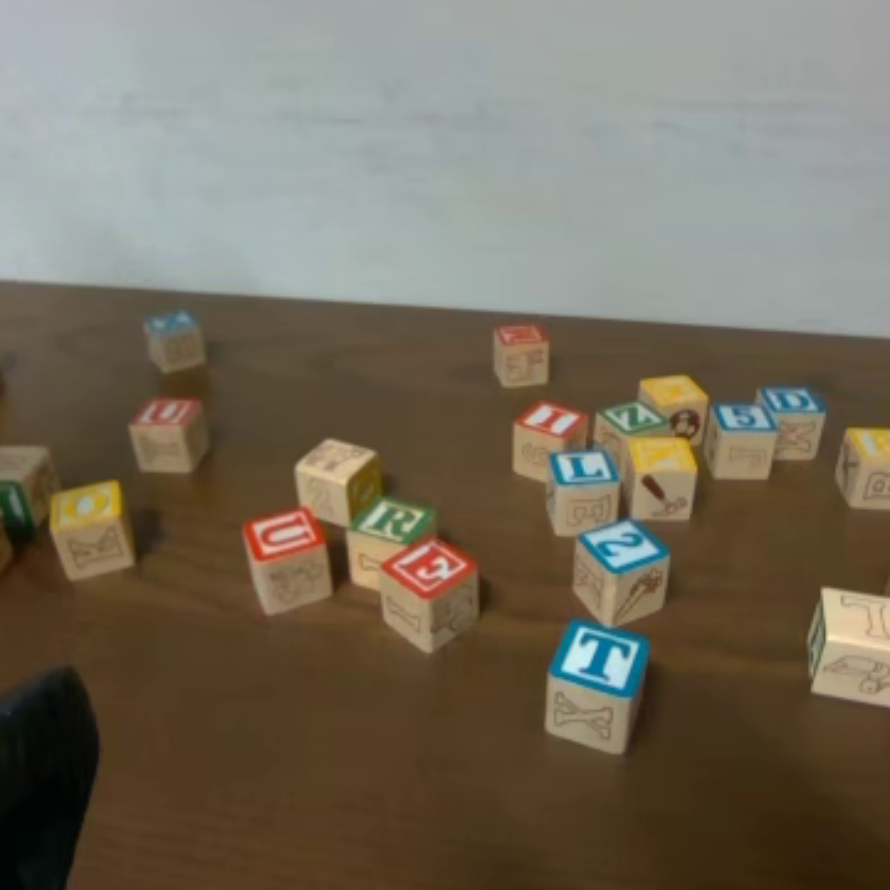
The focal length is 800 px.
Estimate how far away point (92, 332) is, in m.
0.60
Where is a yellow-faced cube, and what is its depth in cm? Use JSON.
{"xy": [878, 456], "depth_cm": 39.6}
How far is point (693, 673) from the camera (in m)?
0.32
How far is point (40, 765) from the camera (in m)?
0.08
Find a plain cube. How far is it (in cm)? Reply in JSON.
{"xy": [856, 621], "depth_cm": 29.8}
